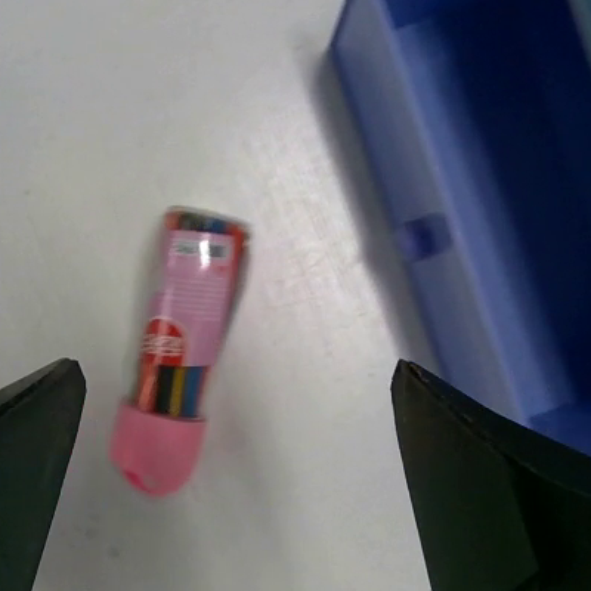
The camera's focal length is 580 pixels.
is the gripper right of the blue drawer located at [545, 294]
no
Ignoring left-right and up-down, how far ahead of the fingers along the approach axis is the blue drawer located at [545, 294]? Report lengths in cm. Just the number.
12.2
